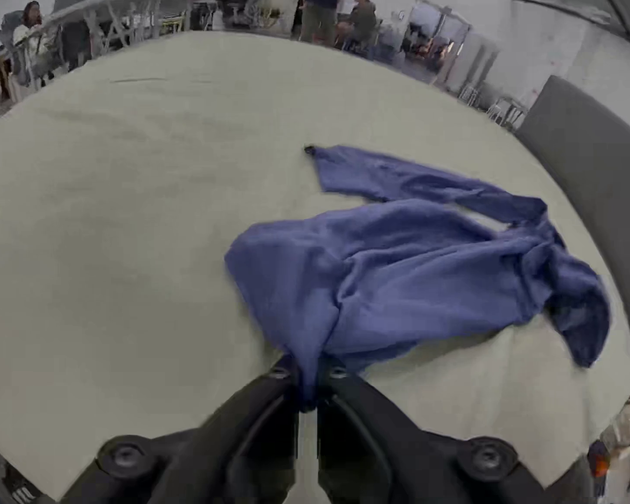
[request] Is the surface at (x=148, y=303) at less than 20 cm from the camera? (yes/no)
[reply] Yes
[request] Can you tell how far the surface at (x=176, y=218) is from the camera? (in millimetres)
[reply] About 163 mm
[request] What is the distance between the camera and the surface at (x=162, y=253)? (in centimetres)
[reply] About 14.5 cm
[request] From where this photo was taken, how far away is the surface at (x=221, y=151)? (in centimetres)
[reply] About 22.2 cm
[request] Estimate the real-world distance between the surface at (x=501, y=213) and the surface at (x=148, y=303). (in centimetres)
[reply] About 42.2 cm
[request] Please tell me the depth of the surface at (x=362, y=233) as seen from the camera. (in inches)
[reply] About 5.9 in
